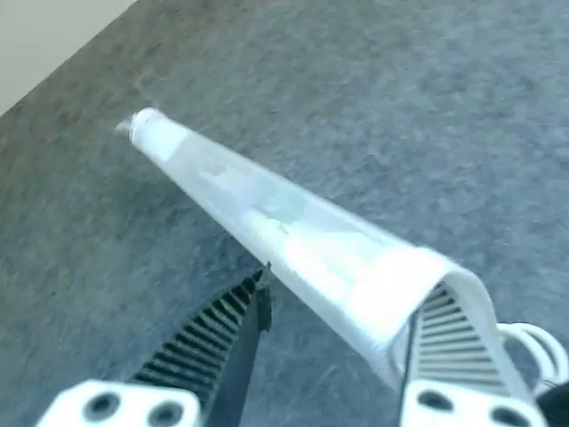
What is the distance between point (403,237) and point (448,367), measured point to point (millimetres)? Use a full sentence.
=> Measured point to point, point (403,237) and point (448,367) are 215 millimeters apart.
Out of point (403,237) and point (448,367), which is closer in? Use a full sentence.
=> Of the two, point (403,237) and point (448,367), the one nearest the camera is point (448,367).
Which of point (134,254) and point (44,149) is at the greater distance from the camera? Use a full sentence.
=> Between point (44,149) and point (134,254), the one that lies farther from the camera is point (44,149).
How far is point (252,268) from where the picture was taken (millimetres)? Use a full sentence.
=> The range from the camera to point (252,268) is 308 millimeters.
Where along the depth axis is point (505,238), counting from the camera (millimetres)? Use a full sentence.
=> The image puts point (505,238) at a depth of 273 millimeters.
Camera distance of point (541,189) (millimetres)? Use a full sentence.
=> In camera coordinates, point (541,189) has a depth of 277 millimeters.
